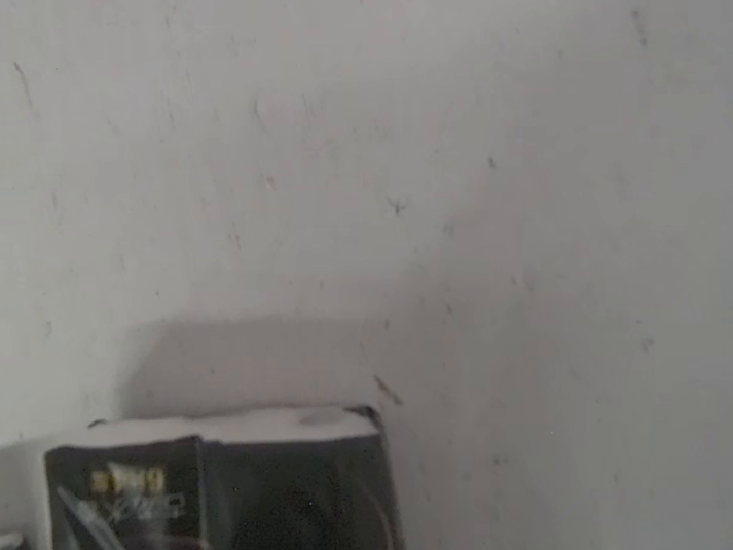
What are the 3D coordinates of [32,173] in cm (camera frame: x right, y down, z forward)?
(-5.8, -1.6, 11.0)

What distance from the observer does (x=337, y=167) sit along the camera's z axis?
0.11m

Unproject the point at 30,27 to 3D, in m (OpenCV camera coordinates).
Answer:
(-0.058, -0.040, 0.109)

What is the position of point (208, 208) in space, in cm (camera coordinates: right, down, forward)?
(-2.6, -1.0, 10.9)

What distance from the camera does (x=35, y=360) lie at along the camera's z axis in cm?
11.0

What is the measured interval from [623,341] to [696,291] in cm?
1.1

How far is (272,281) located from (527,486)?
4.6 centimetres

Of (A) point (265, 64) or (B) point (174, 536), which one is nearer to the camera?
(B) point (174, 536)

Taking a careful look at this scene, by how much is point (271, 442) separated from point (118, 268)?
42 millimetres

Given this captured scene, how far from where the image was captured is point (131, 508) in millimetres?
86

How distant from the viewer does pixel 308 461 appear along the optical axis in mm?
88

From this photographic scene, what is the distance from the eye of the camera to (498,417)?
4.30 inches

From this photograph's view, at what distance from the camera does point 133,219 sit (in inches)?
4.31

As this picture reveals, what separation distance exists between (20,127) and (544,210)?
3.38 inches

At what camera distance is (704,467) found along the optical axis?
0.11 metres

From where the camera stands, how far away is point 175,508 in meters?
0.09

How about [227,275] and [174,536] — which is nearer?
[174,536]

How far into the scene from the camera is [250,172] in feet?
0.36

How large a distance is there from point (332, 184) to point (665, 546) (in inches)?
2.61

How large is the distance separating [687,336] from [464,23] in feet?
0.17
